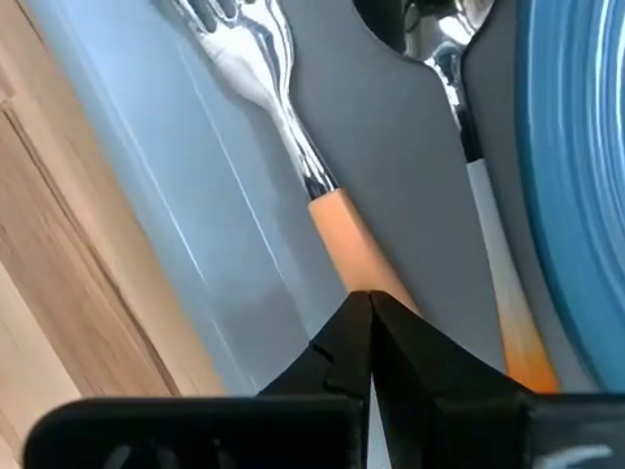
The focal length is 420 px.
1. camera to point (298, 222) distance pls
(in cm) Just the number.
12.0
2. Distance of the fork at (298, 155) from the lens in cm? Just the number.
11.3
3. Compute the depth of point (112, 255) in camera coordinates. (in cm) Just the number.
14.3
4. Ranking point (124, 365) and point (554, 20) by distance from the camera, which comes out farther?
point (124, 365)
